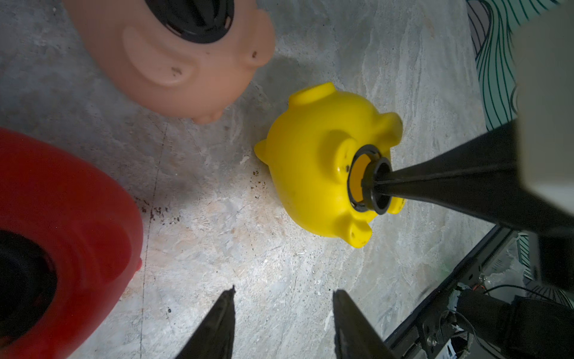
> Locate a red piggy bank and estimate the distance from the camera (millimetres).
77,202, 86 millimeters
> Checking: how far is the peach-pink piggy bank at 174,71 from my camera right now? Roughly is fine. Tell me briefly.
The peach-pink piggy bank at 174,71 appears at a camera distance of 94 millimeters.
